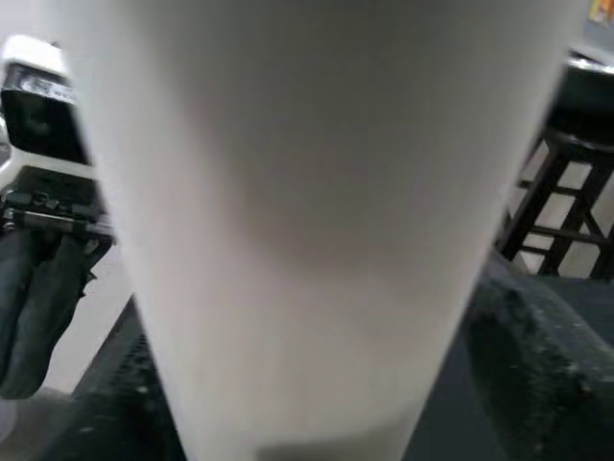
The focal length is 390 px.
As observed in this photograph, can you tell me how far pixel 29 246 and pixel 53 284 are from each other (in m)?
0.021

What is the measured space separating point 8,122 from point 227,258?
0.169m

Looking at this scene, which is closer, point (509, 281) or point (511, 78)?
point (511, 78)

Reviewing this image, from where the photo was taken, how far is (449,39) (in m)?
0.039

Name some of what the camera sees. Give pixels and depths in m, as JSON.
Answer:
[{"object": "leg", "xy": [317, 211], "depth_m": 0.047}]

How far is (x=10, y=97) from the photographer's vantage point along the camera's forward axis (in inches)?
6.02

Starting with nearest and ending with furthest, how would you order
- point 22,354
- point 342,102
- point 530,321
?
point 342,102 < point 530,321 < point 22,354

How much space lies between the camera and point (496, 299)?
6.9 cm

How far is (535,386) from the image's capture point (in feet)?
0.200

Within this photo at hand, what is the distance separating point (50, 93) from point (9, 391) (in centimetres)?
11.5

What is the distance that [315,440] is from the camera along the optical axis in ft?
0.187

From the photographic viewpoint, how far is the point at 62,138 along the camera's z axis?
0.174 m

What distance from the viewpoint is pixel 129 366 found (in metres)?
0.059

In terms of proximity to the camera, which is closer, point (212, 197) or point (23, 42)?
point (212, 197)

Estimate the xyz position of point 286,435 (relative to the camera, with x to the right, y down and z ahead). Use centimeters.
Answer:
(-0.3, 3.0, 5.6)

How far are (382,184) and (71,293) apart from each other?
164 mm

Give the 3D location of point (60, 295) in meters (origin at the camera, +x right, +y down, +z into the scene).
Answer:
(-0.102, 0.028, 0.158)

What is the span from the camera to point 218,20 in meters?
0.037
